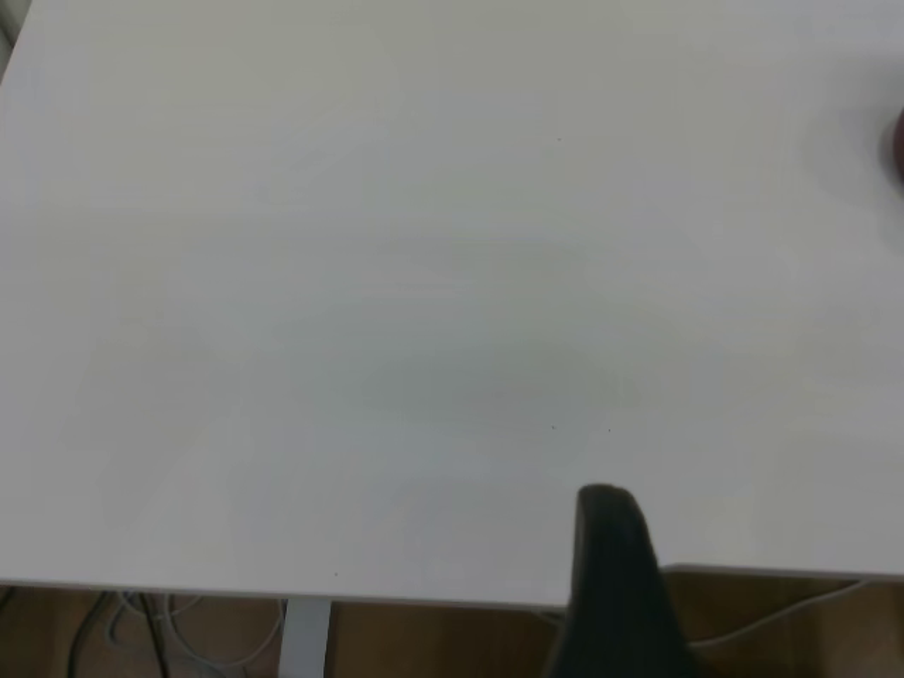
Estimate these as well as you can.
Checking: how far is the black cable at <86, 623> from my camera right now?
133.7 cm.
